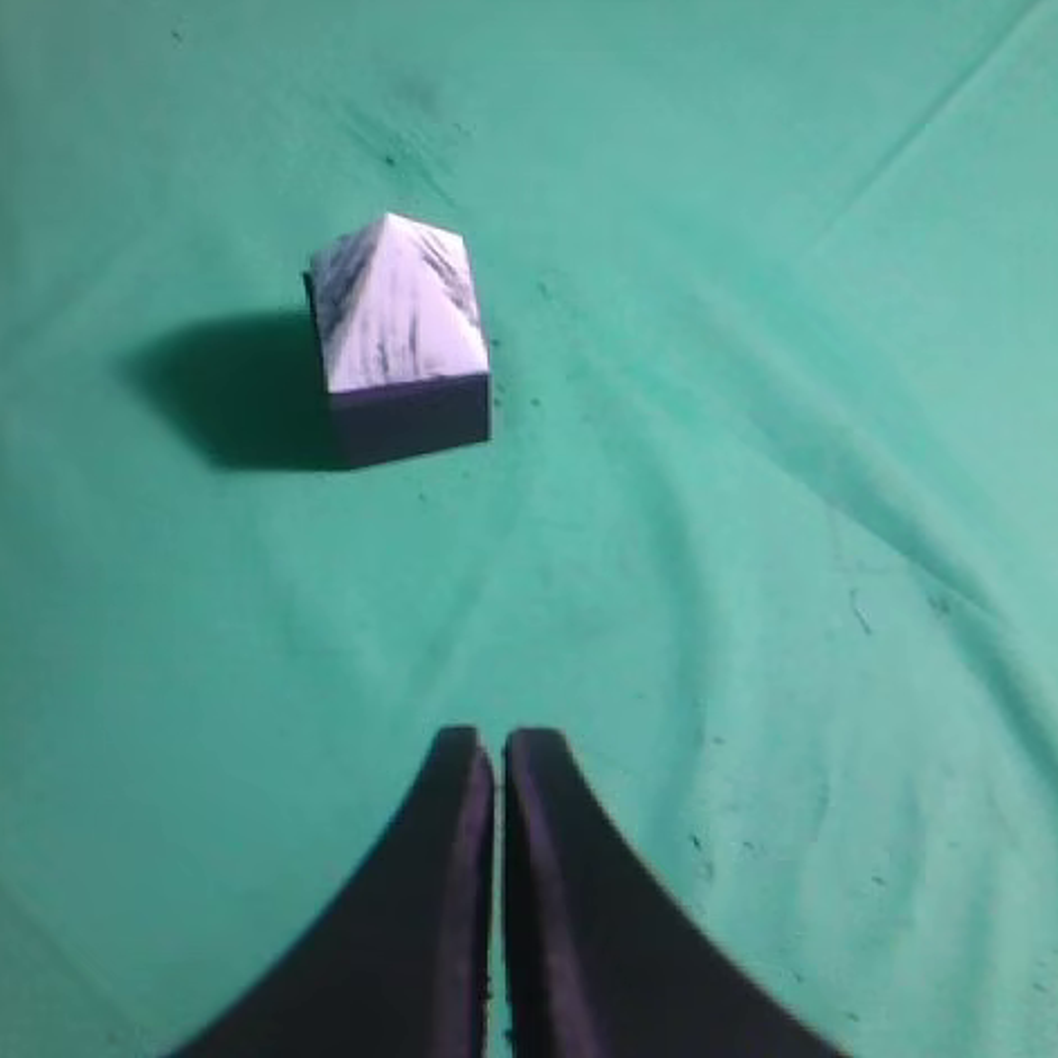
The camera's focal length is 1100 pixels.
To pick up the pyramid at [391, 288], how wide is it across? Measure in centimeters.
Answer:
About 6.0 cm.
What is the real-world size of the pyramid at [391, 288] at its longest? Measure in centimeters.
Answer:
About 9.3 cm.
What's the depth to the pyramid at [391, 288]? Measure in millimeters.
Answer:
About 406 mm.
